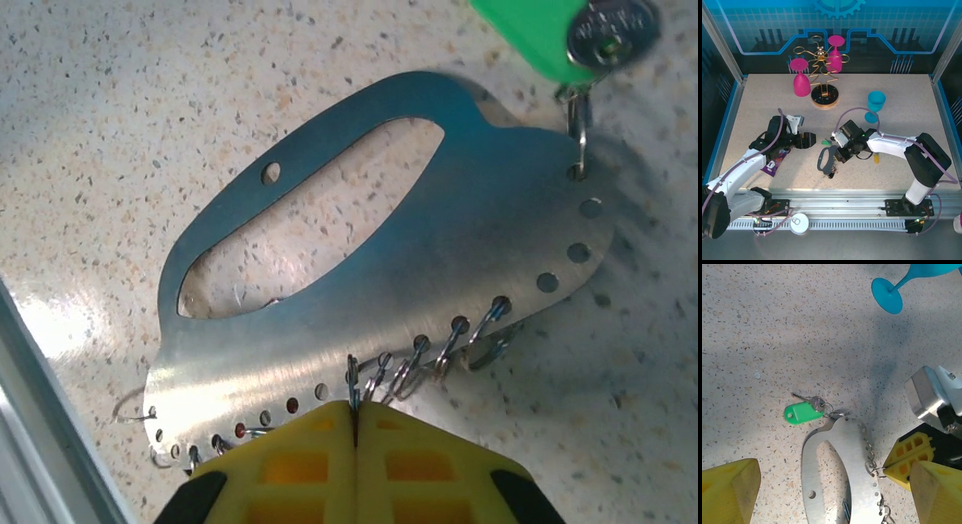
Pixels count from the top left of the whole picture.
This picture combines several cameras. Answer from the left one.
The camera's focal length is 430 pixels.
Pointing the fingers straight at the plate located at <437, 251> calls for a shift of 2.1 centimetres to the right and 2.5 centimetres up.
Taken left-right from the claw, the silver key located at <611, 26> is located 6.0 centimetres to the right.
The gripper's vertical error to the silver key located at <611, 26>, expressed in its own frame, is 7.9 centimetres up.
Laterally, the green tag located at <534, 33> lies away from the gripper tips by 4.4 centimetres to the right.
